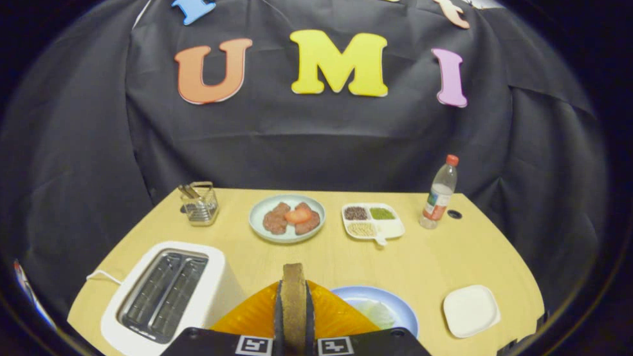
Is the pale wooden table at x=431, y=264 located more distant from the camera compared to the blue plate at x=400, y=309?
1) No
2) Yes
2)
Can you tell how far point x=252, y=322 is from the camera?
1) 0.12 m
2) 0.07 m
2)
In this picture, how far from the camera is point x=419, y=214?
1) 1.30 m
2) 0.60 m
2)
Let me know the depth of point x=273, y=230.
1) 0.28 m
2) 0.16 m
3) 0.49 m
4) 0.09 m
3)
